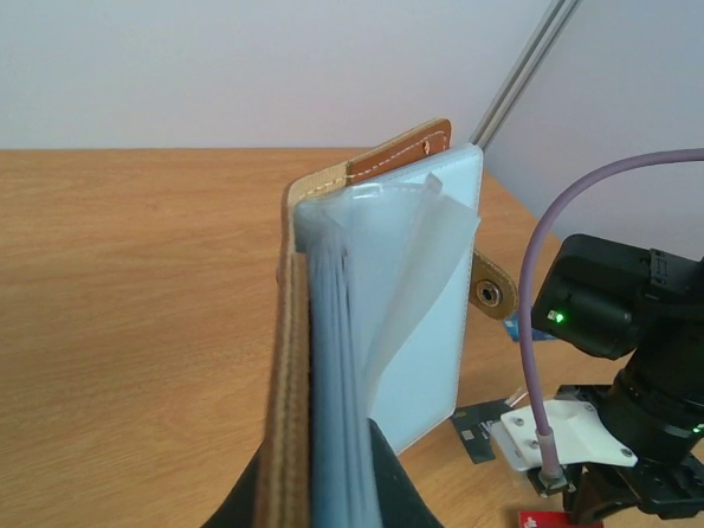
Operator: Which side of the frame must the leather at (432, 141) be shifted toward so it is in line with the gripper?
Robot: Left
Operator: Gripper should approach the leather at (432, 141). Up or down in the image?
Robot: Up
